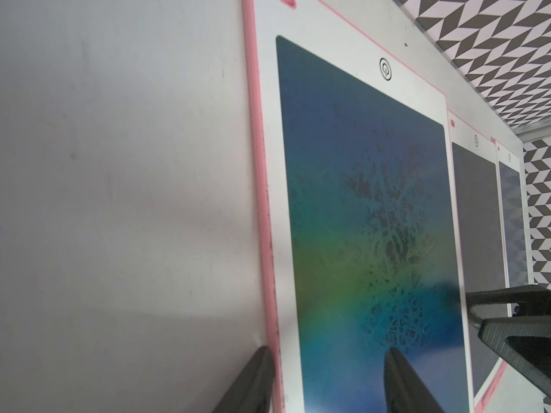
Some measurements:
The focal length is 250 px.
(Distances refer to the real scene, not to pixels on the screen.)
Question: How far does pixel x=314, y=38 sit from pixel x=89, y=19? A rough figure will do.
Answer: 0.09 m

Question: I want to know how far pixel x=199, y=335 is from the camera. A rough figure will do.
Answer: 0.08 m

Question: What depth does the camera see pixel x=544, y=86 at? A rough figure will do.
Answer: 0.35 m

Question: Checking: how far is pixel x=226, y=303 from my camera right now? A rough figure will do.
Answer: 0.09 m

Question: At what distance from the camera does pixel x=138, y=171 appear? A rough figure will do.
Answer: 0.08 m

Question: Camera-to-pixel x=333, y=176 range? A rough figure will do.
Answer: 0.12 m

